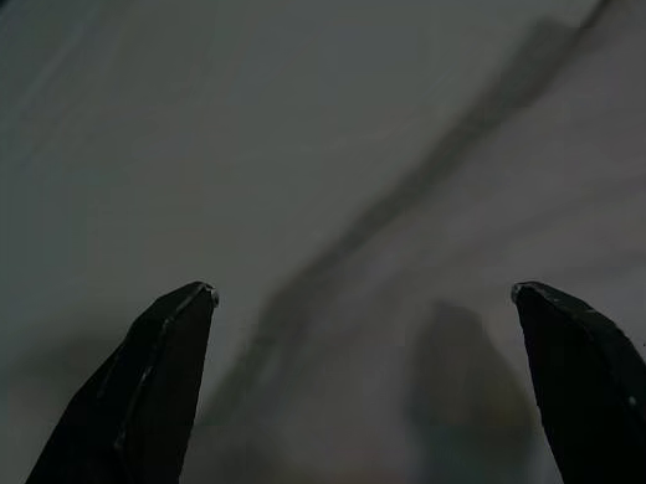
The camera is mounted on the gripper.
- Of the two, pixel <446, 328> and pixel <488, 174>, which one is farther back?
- Farther: pixel <488, 174>
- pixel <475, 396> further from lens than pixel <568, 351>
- yes
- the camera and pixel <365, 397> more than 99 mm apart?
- yes
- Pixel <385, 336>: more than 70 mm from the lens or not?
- yes
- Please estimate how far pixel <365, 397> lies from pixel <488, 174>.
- My estimate is 94 mm.
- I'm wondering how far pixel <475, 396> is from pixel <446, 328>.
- ~22 mm
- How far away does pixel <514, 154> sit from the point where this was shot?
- Looks like 182 mm.
